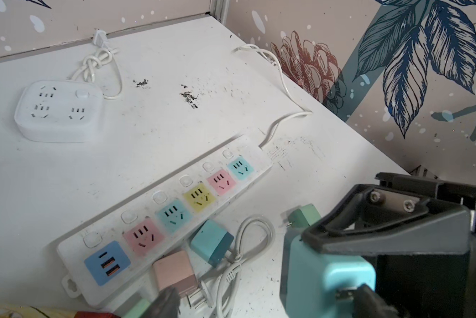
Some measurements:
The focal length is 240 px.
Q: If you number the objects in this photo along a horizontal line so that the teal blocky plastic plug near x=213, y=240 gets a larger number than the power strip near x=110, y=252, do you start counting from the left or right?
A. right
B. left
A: B
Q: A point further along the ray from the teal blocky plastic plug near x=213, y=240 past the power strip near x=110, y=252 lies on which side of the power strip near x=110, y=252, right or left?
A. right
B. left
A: B
